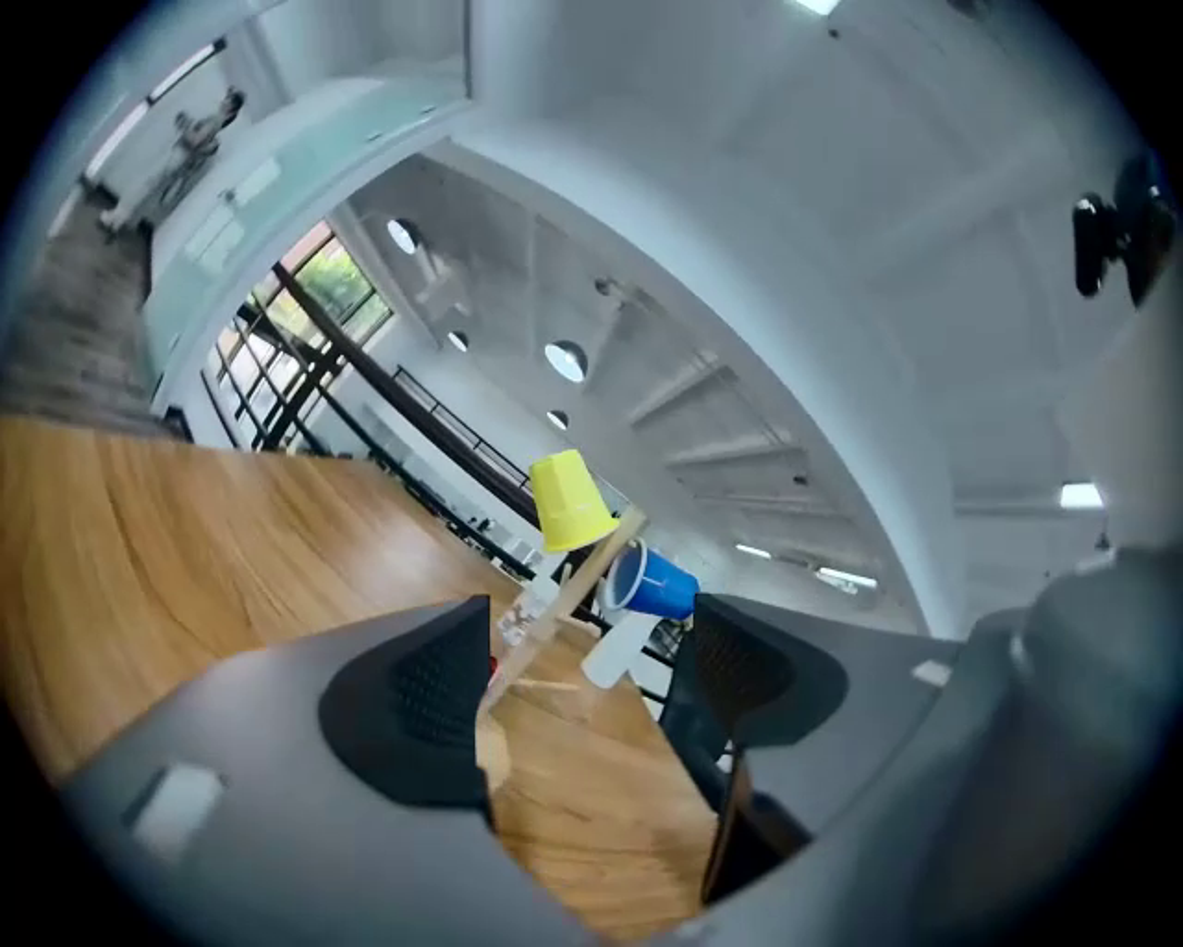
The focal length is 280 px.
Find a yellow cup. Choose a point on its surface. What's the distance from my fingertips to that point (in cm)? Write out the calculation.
Where the fingertips would meet: at (614, 590), depth ≈ 11.0 cm
Yellow cup: at (573, 515), depth ≈ 21.8 cm
Ahead = object depth − fingertip depth = 21.8 − 11.0 = 10.8 cm
Right of the fingertips ≈ -2.5 cm
Down from the fingertips ≈ -1.2 cm
Total distance = √(ahead² + right² + down²) = √(10.8² + (-2.5)² + (-1.2)²) = 11.2 cm
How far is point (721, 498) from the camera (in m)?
6.126
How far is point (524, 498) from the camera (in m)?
0.990
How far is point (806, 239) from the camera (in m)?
1.320
